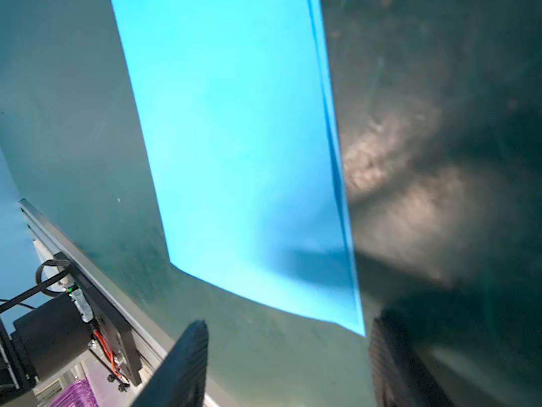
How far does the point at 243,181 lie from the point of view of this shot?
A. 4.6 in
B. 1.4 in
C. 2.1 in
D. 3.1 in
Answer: A.
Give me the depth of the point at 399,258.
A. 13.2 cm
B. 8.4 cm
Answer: B.
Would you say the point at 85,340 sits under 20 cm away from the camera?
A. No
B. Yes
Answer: A.
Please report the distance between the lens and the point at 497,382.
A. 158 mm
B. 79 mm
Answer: B.
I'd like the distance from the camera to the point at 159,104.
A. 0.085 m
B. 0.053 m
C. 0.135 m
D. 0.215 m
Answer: C.
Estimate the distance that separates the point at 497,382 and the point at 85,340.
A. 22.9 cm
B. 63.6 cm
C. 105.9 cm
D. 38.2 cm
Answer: D.
